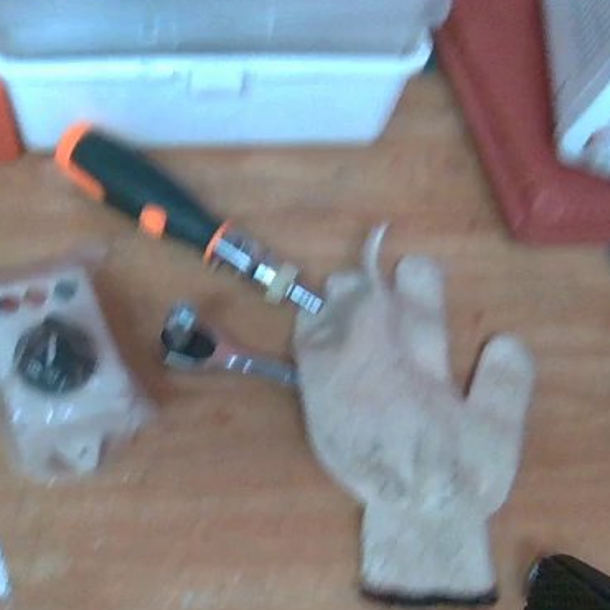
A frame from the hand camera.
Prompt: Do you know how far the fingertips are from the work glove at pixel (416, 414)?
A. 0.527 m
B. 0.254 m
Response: B. 0.254 m

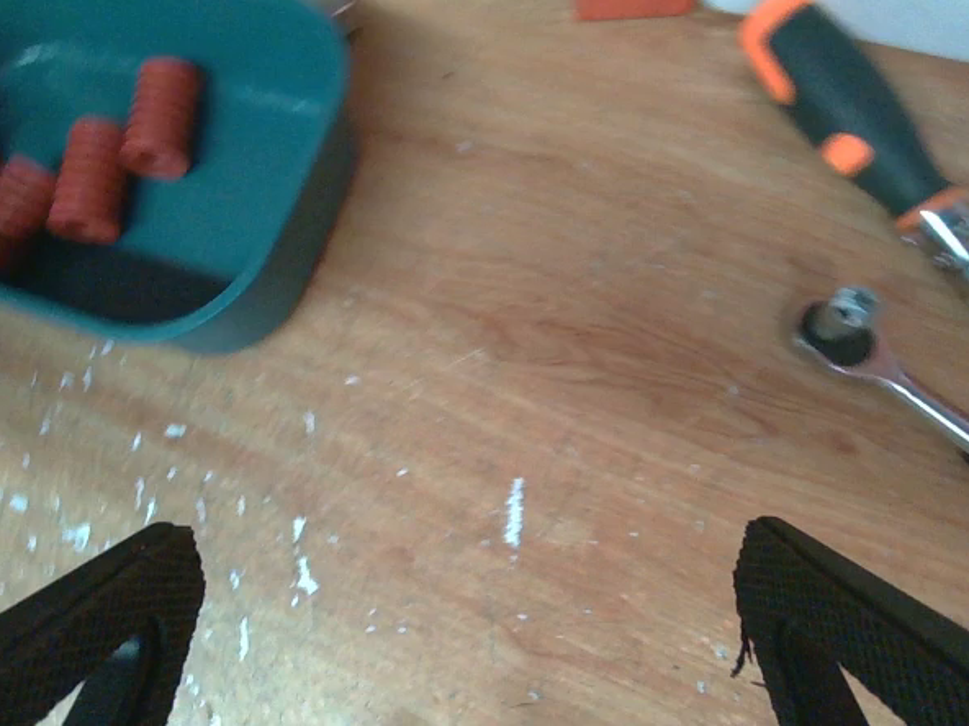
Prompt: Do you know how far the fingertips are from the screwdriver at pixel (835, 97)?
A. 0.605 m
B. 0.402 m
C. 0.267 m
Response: C. 0.267 m

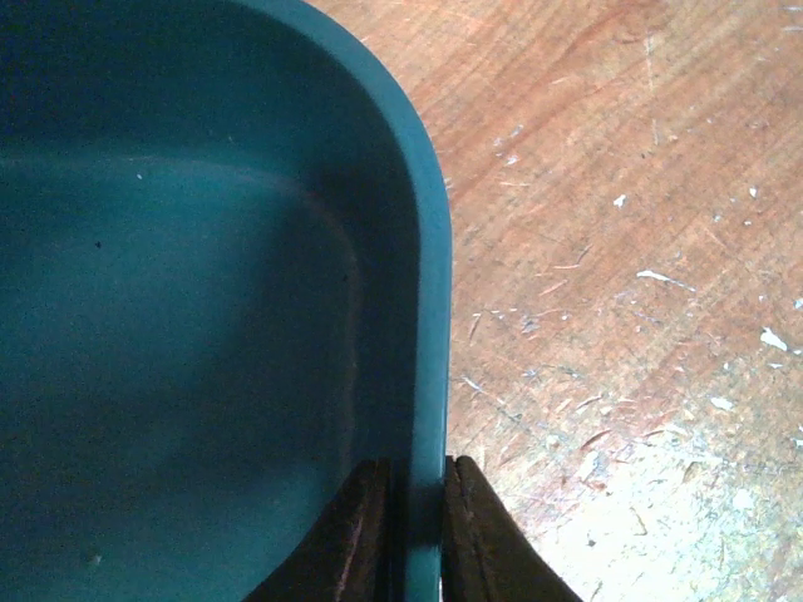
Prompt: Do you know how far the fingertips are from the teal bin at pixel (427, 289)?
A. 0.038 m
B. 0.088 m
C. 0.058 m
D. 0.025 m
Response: A. 0.038 m

